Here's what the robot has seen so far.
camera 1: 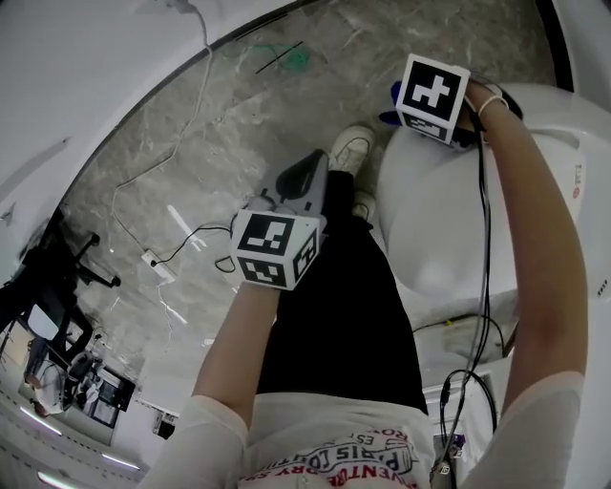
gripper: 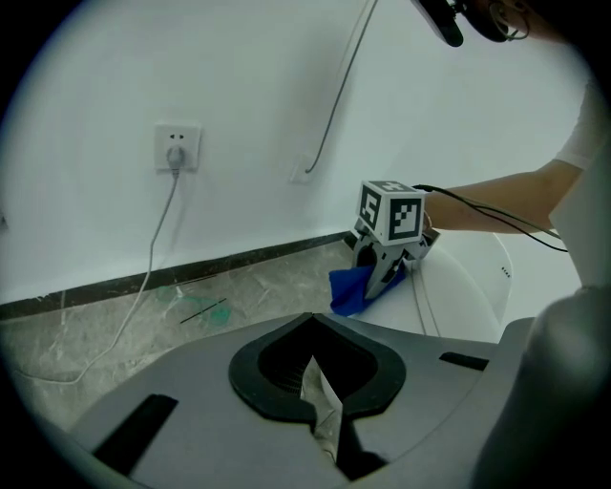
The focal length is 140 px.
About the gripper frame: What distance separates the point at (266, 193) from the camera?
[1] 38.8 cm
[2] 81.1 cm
[1] 38.8 cm
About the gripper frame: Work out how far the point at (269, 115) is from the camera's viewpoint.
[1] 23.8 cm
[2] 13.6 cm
[1] 23.8 cm
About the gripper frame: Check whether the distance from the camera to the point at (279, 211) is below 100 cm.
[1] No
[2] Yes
[2] Yes
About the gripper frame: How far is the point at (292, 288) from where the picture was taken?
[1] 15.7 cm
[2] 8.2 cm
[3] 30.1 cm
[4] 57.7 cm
[4] 57.7 cm
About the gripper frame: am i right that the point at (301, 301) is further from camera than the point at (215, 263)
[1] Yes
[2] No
[1] Yes
